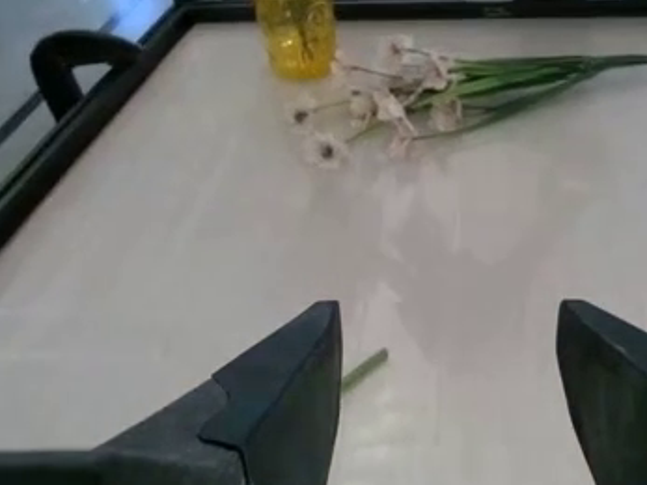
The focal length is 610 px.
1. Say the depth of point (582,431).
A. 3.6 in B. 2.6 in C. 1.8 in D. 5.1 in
A.
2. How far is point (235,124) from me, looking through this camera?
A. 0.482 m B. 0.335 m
A.
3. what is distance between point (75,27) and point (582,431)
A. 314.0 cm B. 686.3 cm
A.
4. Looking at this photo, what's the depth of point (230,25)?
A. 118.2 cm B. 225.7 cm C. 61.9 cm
C.
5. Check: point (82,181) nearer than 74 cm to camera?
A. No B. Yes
B.
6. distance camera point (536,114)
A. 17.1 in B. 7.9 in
A.
